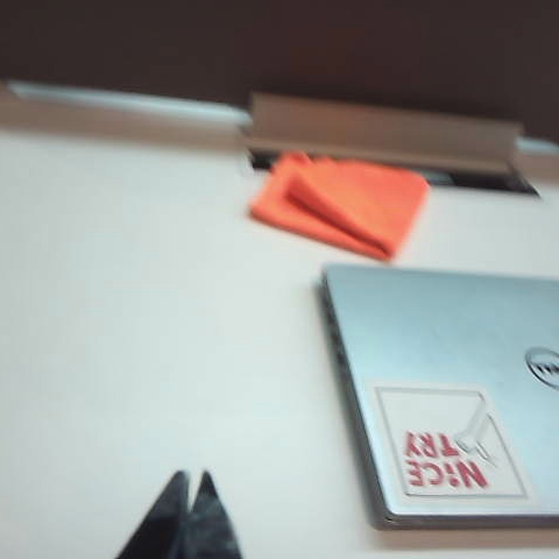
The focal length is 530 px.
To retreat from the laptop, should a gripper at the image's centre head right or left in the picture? left
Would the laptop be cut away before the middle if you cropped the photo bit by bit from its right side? yes
